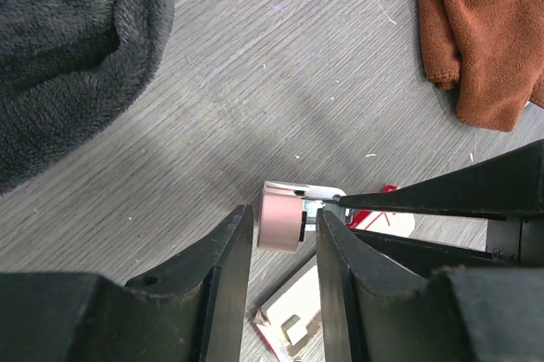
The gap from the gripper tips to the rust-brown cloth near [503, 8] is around 22.5 cm.
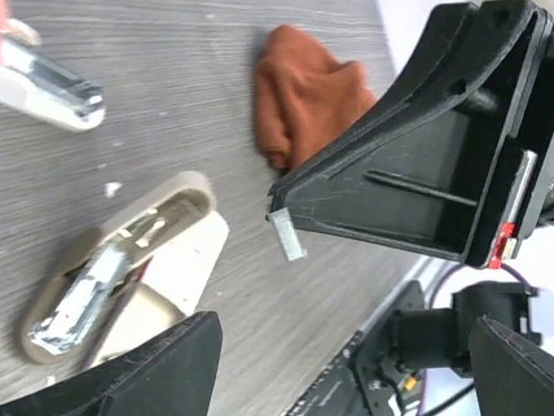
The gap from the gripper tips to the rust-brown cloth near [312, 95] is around 30.2 cm.
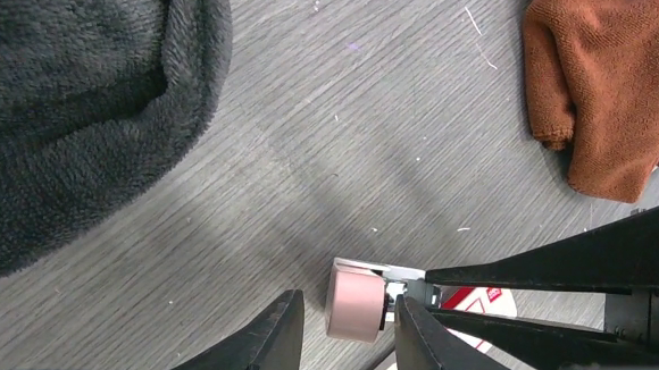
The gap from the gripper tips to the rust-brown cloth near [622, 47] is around 22.6 cm.
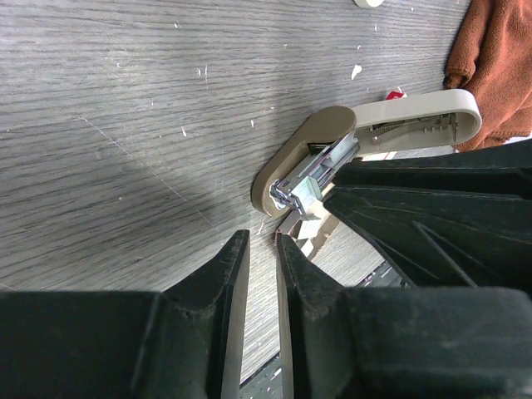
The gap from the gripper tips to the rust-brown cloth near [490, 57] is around 26.3 cm.
